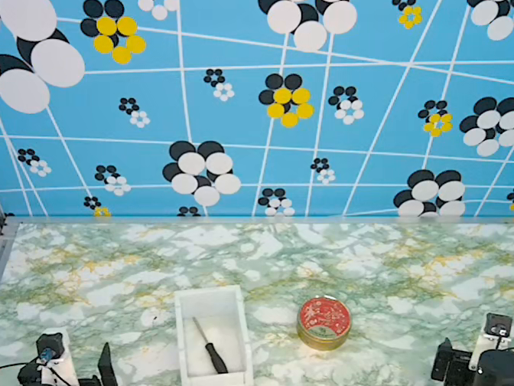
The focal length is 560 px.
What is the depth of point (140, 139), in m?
1.085
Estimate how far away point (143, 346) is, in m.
1.028
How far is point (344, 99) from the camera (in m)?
1.049
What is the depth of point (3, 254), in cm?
119.3
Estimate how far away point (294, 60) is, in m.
0.989
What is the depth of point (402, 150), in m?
1.130
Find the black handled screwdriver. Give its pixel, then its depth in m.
(220, 367), 0.983 m
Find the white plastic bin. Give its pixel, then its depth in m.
(204, 315), 1.095 m
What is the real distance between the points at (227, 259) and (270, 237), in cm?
10.8
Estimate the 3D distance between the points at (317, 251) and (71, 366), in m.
0.578
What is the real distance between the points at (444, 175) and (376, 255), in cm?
21.7
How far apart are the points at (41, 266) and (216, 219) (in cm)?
38.1
